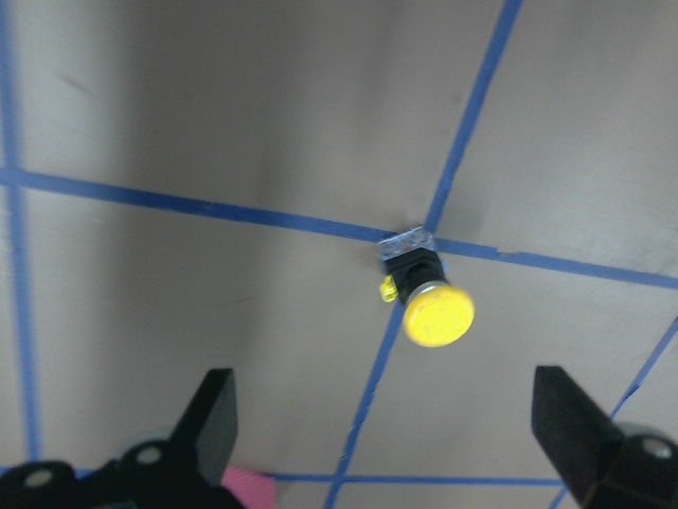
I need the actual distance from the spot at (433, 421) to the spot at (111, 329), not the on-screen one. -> roughly 10.4in
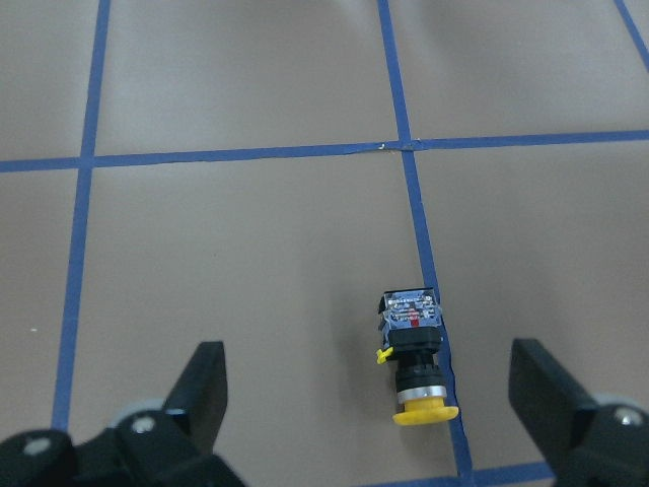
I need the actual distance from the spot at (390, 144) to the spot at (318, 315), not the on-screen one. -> roughly 5.9in
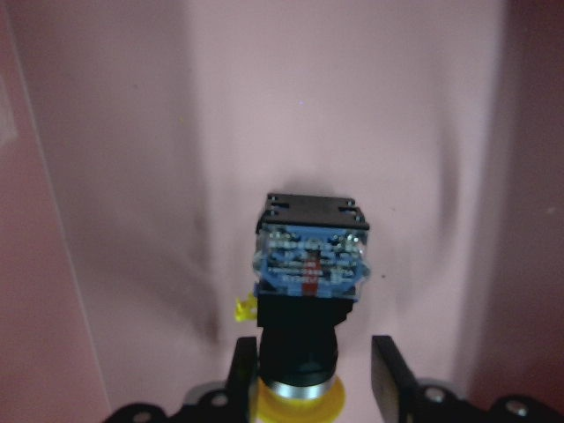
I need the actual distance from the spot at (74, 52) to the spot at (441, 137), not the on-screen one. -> roughly 4.8in
